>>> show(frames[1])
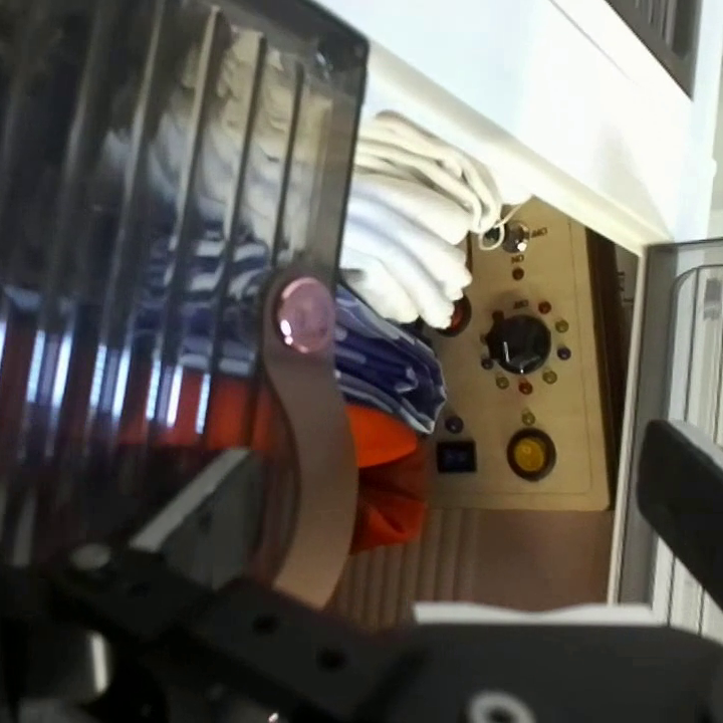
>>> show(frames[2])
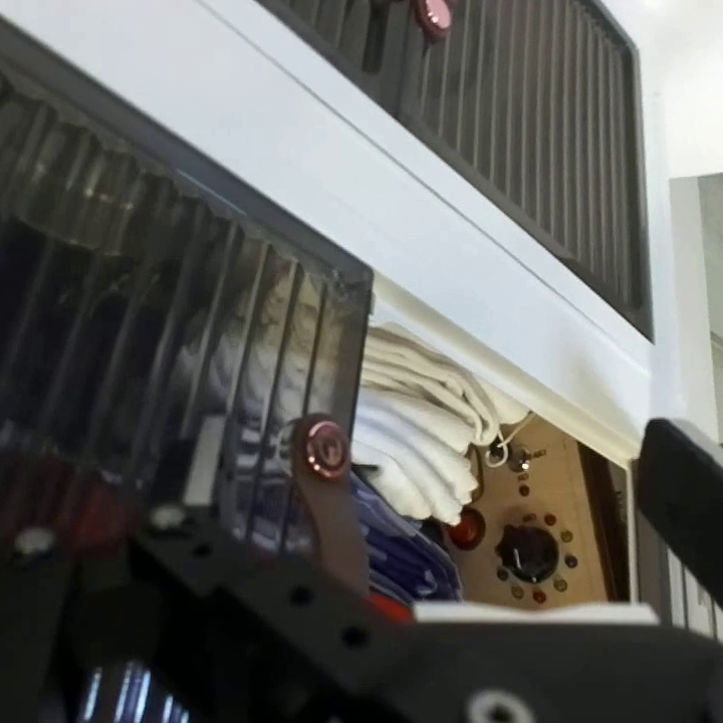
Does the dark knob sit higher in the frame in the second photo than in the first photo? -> no
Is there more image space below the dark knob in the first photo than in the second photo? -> yes
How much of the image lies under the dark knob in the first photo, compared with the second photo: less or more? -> more
